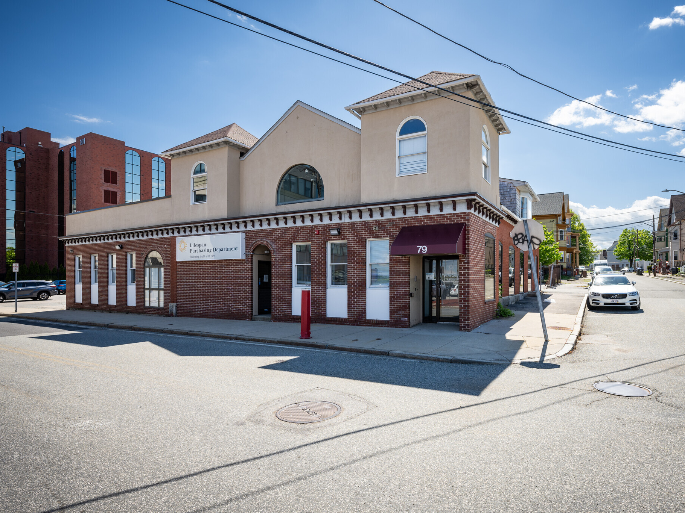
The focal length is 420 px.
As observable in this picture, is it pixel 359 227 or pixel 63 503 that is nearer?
pixel 63 503

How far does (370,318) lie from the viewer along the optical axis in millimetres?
13408

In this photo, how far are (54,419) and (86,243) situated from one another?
2063 centimetres

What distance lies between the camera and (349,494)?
333 cm

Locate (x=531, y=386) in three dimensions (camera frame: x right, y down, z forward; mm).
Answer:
(2925, 2016, 6491)

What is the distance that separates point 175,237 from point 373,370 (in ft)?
44.7

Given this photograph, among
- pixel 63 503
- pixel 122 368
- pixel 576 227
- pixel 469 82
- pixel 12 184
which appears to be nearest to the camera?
pixel 63 503

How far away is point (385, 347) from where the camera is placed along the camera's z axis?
975cm

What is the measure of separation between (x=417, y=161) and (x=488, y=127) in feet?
10.7

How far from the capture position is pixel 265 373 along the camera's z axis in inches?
303

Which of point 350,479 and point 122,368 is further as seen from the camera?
point 122,368

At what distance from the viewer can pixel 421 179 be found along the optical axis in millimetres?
12833

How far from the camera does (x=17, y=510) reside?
320cm

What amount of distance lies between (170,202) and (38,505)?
57.1 ft

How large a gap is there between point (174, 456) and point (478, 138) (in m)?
11.9

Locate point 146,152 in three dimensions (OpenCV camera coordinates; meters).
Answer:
(-27.41, -14.61, 58.75)

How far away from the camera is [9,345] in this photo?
11013mm

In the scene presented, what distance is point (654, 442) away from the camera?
4245 millimetres

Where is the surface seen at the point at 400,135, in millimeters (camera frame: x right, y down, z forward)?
(1830, -3824, 13245)

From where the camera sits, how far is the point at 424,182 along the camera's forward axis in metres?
12.8

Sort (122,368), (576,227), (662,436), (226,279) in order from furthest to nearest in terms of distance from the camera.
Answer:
(576,227)
(226,279)
(122,368)
(662,436)

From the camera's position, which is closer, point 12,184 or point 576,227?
point 12,184

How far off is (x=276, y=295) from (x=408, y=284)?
5164 mm
